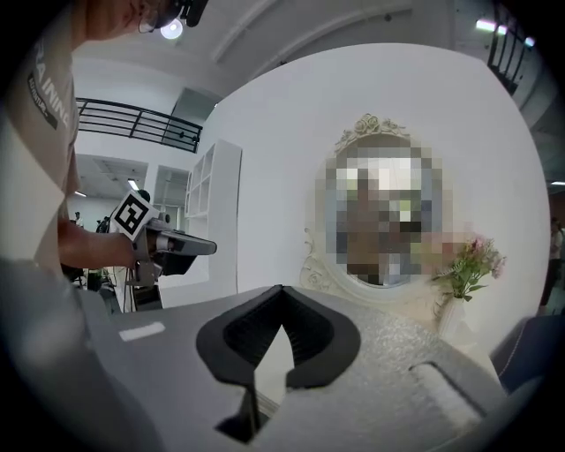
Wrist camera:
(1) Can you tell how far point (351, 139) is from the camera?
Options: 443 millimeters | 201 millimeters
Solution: 443 millimeters
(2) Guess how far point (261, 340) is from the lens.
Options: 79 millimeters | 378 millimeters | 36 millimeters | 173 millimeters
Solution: 79 millimeters
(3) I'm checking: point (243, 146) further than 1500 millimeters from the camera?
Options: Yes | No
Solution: No
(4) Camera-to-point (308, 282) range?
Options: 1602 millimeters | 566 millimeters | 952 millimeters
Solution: 566 millimeters
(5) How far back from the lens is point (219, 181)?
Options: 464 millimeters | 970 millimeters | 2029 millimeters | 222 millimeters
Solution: 970 millimeters
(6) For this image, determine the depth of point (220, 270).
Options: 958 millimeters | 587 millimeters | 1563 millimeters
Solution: 958 millimeters
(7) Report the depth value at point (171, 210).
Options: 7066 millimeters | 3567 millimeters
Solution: 3567 millimeters
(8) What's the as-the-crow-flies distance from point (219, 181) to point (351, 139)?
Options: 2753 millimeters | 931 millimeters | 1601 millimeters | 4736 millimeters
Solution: 931 millimeters
